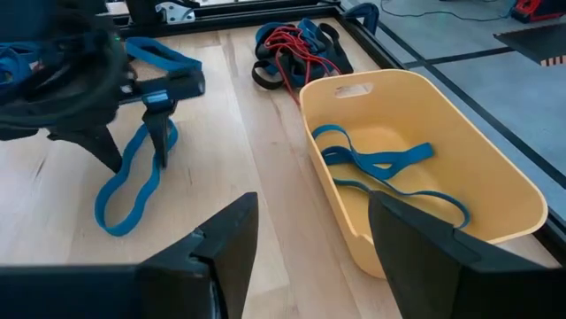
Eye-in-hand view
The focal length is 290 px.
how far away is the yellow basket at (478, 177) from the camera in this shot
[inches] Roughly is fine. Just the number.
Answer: 10
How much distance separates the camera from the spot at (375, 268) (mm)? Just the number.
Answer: 230
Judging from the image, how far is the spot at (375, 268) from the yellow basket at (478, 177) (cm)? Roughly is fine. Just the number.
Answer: 13
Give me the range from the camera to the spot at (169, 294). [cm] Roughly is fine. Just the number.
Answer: 4
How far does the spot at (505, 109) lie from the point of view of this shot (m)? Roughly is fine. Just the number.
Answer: 1.75
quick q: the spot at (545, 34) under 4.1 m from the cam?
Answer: yes
